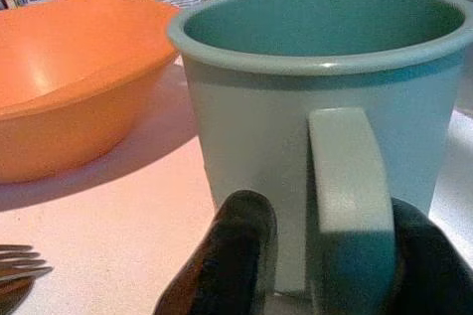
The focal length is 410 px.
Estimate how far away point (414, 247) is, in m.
0.067
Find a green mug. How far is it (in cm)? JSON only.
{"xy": [323, 84], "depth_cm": 8.3}
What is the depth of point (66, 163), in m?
0.180
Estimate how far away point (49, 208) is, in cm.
17.8
